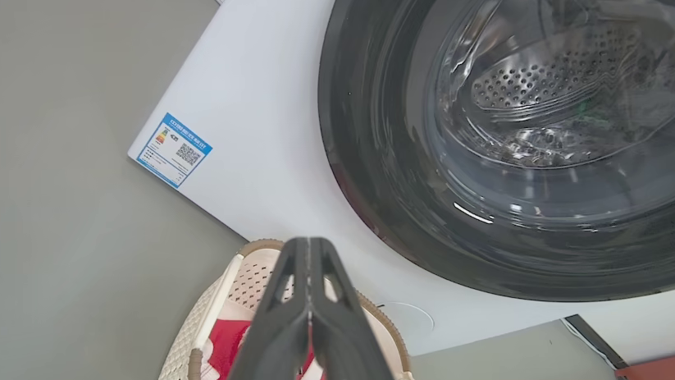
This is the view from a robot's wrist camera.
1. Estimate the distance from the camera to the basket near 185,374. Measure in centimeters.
35.3 cm
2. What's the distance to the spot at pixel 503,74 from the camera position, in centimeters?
40.7 cm
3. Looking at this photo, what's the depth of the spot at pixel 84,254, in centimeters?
45.4 cm
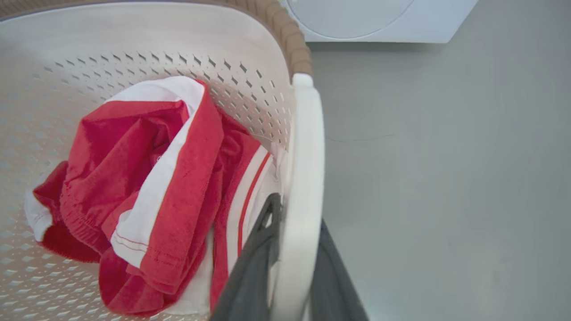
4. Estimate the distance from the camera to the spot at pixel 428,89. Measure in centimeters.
21.9 cm
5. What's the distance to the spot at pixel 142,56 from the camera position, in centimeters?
15.8 cm
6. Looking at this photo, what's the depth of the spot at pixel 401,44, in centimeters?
23.0 cm
